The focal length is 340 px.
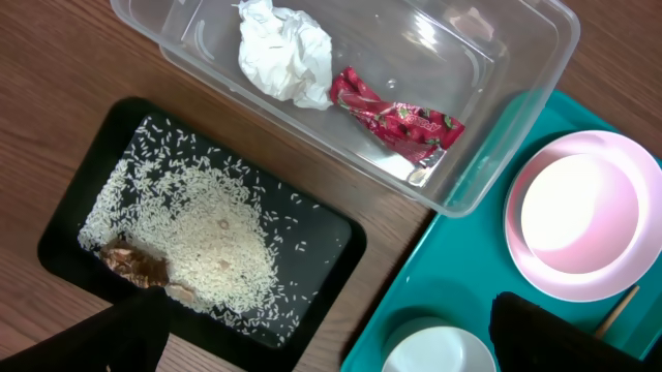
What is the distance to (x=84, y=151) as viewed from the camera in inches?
13.32

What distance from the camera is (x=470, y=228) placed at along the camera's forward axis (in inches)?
14.56

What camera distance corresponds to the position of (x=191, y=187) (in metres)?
0.346

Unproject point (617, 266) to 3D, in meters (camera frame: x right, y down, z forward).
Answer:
(0.316, 0.088, 0.368)

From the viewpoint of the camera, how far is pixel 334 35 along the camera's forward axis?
0.343 metres

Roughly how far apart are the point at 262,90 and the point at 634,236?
42.8cm

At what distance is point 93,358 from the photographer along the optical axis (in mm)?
66

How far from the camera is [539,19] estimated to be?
0.867 feet

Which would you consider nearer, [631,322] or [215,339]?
[215,339]

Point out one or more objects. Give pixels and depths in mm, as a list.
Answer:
- red wrapper (398, 118): 315 mm
- black tray (331, 233): 362 mm
- brown scrap (136, 262): 333 mm
- tub (497, 62): 353 mm
- crumpled white napkin (281, 54): 304 mm

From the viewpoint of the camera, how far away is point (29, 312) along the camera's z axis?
13.86 inches

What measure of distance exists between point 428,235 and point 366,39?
0.710 ft

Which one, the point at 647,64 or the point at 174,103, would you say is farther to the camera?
the point at 647,64

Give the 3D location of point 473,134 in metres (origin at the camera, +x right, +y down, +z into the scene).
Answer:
(0.150, -0.055, 0.357)

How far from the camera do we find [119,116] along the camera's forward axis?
31.1 centimetres

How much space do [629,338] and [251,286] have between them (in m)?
0.443

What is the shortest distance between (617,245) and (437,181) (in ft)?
0.641
